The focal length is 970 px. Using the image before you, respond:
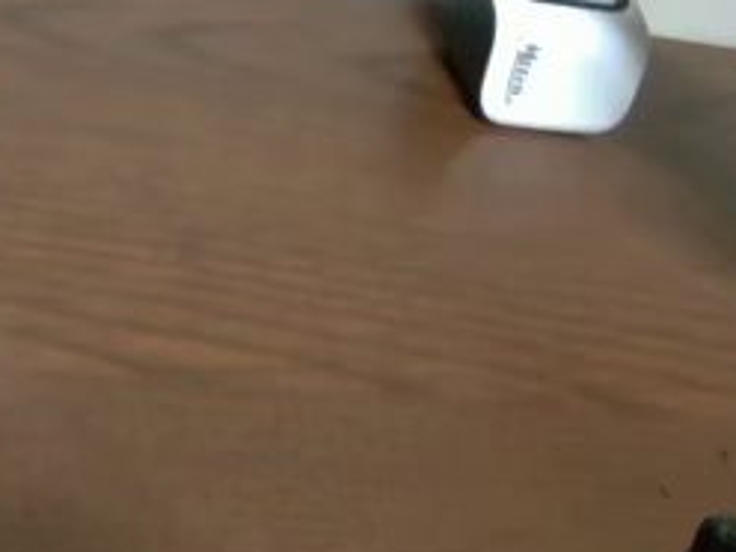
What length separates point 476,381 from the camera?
0.367 meters

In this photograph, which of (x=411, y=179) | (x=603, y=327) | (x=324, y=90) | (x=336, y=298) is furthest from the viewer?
(x=324, y=90)

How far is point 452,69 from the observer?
55.8 centimetres

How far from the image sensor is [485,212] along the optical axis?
455 mm

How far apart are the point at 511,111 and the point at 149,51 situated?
0.622 feet

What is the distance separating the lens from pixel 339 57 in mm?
534

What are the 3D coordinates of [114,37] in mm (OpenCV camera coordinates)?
(-132, -125, 485)

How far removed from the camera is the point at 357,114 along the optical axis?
1.617 feet

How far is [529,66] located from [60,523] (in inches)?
13.02

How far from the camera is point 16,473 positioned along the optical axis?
27.7 centimetres

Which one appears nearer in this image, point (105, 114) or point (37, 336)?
point (37, 336)

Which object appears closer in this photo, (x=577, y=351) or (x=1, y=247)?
(x=1, y=247)

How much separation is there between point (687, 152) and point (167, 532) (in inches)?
15.27

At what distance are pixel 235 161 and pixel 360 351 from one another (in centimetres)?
11.9

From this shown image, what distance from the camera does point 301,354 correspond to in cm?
35.1

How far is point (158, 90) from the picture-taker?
0.456 meters

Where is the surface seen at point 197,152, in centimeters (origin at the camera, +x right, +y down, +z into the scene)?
(-7.7, -5.5, 42.6)

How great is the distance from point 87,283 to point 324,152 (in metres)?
0.150

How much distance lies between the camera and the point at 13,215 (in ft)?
1.182

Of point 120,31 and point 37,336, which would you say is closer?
point 37,336

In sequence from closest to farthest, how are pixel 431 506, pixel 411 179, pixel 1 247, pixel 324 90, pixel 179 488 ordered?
pixel 179 488 → pixel 431 506 → pixel 1 247 → pixel 411 179 → pixel 324 90

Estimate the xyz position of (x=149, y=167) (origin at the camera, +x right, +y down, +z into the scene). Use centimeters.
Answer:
(-9.5, -4.7, 40.9)

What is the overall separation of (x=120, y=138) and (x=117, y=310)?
0.111m
